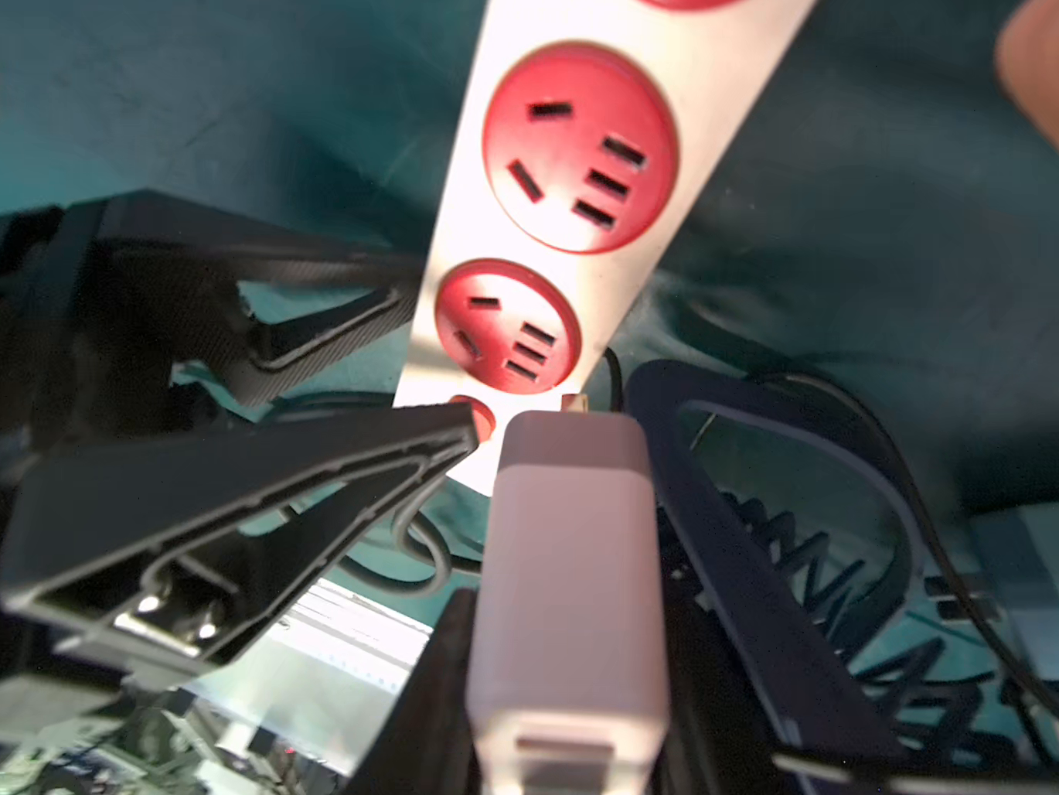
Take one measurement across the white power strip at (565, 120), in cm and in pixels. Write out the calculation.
True size ≈ 4.5 cm
Edge pixels: (473, 64), (695, 199)
Size in pixels = √((695 − 473)² + (199 − 64)²) = 260 px
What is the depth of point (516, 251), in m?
0.109
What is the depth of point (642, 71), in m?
0.083
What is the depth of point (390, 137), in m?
0.136
